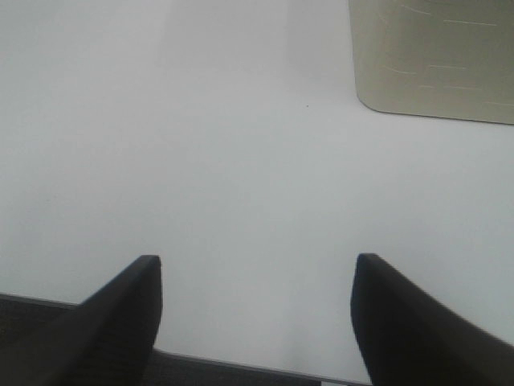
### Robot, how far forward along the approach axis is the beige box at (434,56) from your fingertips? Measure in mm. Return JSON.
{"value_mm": 294}

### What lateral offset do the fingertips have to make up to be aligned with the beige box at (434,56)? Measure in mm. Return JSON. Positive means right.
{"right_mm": 173}

